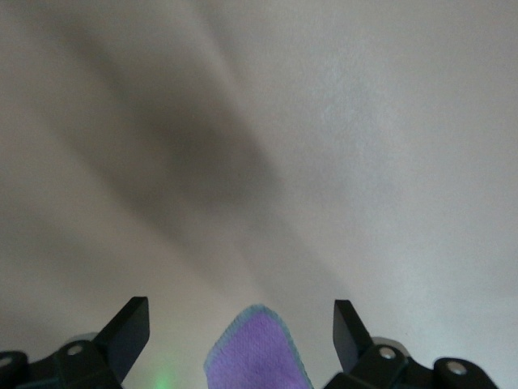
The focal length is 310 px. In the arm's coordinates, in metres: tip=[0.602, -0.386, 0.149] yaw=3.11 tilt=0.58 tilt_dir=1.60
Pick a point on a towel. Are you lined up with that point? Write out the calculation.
Towel: pixel (254, 356)
Where the gripper would land: (242, 165)
Error right in the image ≈ 0.005 m
Error up in the image ≈ -0.014 m
Image right, in the arm's axes = (cos(yaw), sin(yaw)) = (cos(3.11), sin(3.11)) = (-1.000, 0.032)
Image up, in the arm's axes = (-sin(yaw), cos(yaw)) = (-0.032, -1.000)
Move = error right * image right + error up * image up = 0.005 * (-1.000, 0.032) + (-0.014) * (-0.032, -1.000) = (-0.005, 0.014) m
New position = tip + move = (0.602, -0.386) + (-0.005, 0.014) = (0.597, -0.372) m
Distance to move = sqrt((-0.005)^2 + 0.014^2) = 0.015 m
Lined up (within 0.02 m)? 0.015 < 0.02, so yes
